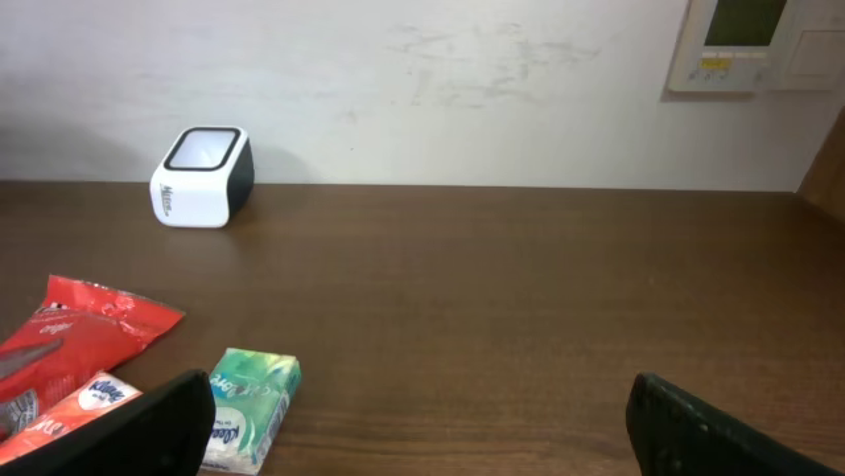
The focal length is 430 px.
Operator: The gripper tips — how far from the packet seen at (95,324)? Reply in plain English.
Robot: The Euclidean distance from the gripper fingertips to the packet seen at (95,324) is 13.0 inches.
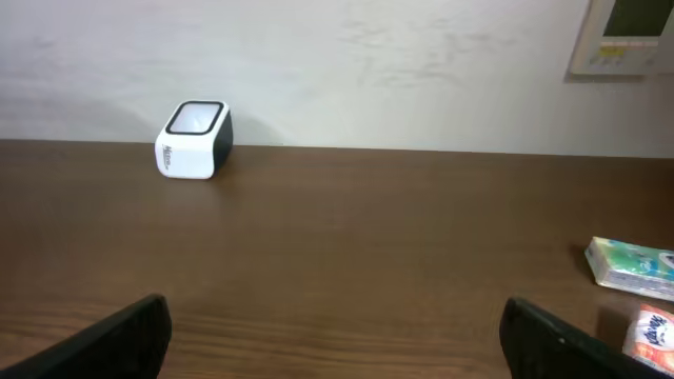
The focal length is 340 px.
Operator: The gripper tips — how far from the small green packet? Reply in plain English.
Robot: The Euclidean distance from the gripper fingertips to the small green packet is 14.0 inches.
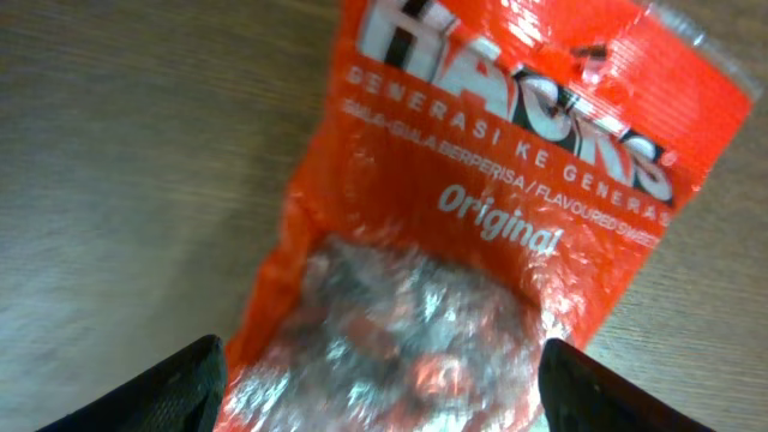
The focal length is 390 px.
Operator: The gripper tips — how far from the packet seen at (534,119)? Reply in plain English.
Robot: The Euclidean distance from the gripper fingertips to the packet is 3.0 inches.
